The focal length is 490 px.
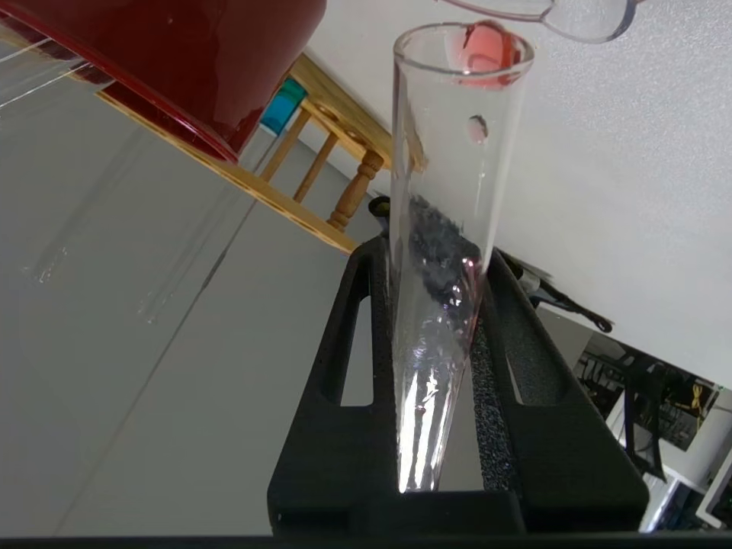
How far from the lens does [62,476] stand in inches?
20.76

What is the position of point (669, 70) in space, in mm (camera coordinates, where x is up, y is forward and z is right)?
(62, 145, 93)

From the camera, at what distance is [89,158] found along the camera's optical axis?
17.70 inches

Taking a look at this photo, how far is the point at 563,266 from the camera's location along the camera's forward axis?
422 millimetres

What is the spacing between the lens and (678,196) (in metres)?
0.208

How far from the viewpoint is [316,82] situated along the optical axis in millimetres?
309

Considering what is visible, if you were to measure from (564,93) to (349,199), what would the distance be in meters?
0.200

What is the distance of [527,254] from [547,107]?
10.53 inches

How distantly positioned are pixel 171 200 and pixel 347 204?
230mm

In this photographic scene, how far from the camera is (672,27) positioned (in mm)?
130

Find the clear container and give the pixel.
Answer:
(576, 19)

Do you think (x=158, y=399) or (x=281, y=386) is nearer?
(x=158, y=399)

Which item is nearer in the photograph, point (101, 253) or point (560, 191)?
point (560, 191)

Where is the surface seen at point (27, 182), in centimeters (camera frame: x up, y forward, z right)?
(7.9, 43.0, -29.0)

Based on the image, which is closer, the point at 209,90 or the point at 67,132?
the point at 209,90

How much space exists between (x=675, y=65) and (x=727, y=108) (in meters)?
0.022

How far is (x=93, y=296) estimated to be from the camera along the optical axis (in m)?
0.490

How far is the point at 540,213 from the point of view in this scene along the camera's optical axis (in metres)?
0.329
